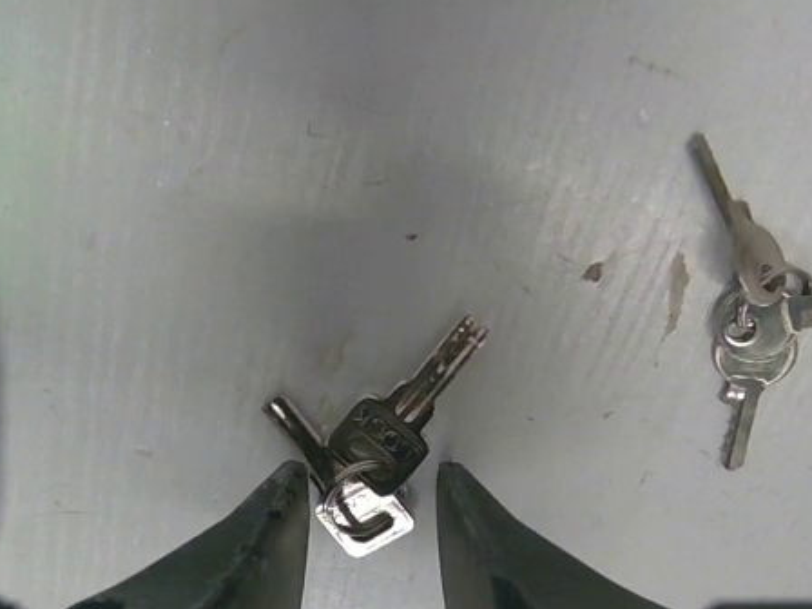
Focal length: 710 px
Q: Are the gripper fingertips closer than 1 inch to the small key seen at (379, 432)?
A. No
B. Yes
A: B.
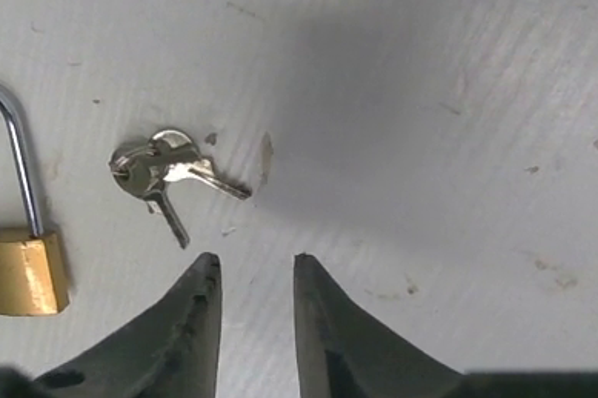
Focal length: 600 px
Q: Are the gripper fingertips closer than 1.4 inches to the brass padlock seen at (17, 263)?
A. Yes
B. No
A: B.
